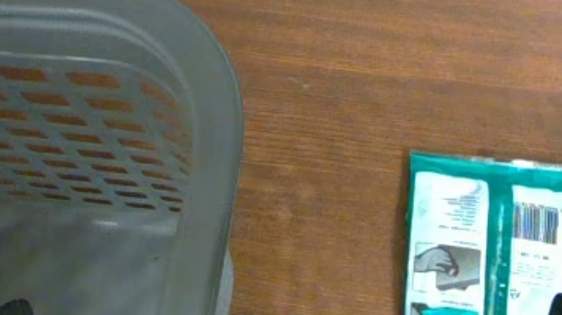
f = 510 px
Q1. If you measured straight from the point at (x=116, y=266) to the point at (x=292, y=229) with a ruler, what would you get?
[A] 10.1 cm
[B] 15.5 cm
A1. B

Q2. If you measured straight from the point at (x=3, y=16) to the point at (x=537, y=88) with a ruler, what would you get?
[A] 66.8 cm
[B] 30.0 cm
[C] 99.7 cm
[D] 44.7 cm
A2. D

Q3. If you measured straight from the point at (x=103, y=7) to the point at (x=262, y=123) with a ruler, what would you get?
[A] 19.9 cm
[B] 30.3 cm
[C] 8.6 cm
[D] 13.1 cm
A3. B

Q4. What's the camera depth reading for the point at (x=103, y=7)?
[A] 18.9 cm
[B] 41.0 cm
A4. A

Q5. Give me the depth of the point at (x=3, y=16).
[A] 29.4 cm
[B] 19.8 cm
A5. B

